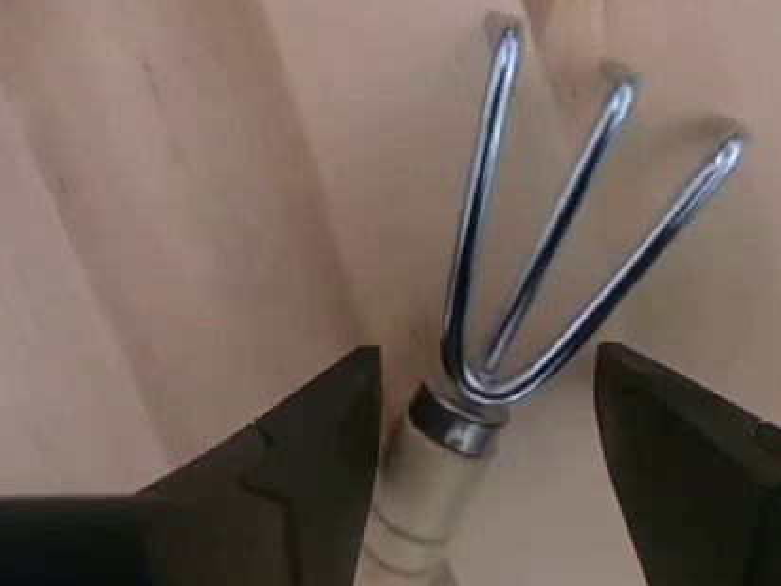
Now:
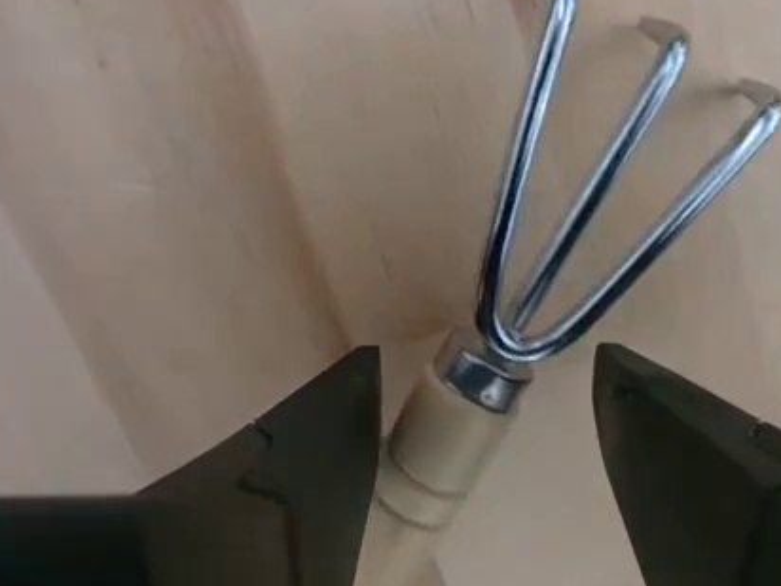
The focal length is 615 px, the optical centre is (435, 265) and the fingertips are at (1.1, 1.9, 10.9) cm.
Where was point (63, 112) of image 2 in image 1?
[144, 198]
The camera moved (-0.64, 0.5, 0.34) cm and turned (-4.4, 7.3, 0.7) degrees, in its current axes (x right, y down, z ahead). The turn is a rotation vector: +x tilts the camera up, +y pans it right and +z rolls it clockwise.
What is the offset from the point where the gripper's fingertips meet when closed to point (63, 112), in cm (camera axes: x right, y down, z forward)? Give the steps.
Match in image 1: (144, 198)
Lens distortion: small
Without the rotation = (144, 198) rotated by (4.4, -7.3, -0.7) degrees = (36, 147)
Shift in y = 147 − 112 = 35 px
Pixels from centre = 147 − 265 = -118 px
Depth = (focal length × move down − pixels from centre × move ahead) ÷ shift = (615 × 0.5 − (-118) × 0.34) ÷ 35 = (307.5 − (-40.12)) ÷ 35 = 347.62 ÷ 35 = 9.9 cm
Right of the camera = (x − centre x) × depth ÷ focal length = (63 − 435) × 9.9 ÷ 615 = -6.0 cm
Down from the camera = (y − centre y) × depth ÷ focal length = (112 − 265) × 9.9 ÷ 615 = -2.5 cm
Offset = (right, down, depth) − fingertips = (-6.0, -2.5, 9.9) − (1.1, 1.9, 10.9) = (-7.1, -4.4, -1.0) cm
Would the fingertips close on that exact spot? no
